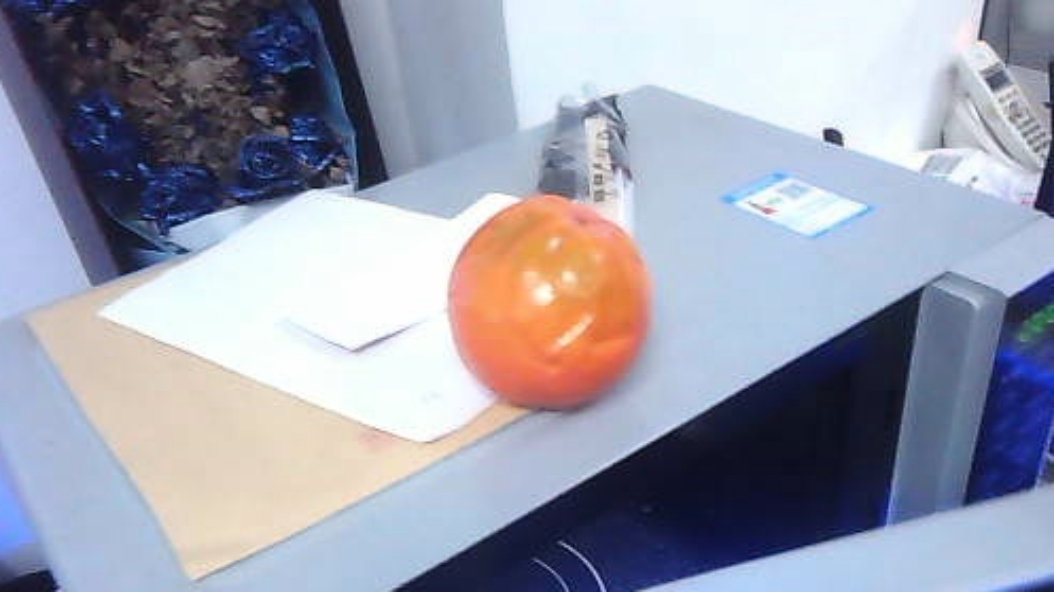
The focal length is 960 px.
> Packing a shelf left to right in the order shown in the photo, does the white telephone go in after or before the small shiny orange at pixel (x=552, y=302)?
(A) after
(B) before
A
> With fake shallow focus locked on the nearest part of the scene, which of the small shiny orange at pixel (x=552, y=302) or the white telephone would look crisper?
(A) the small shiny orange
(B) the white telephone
A
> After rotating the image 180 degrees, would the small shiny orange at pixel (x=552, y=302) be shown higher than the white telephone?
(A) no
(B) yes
B
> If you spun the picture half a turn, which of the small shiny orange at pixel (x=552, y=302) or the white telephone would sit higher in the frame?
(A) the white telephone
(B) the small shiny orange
B
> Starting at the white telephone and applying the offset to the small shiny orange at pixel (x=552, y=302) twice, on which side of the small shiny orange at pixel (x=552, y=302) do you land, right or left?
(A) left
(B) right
A
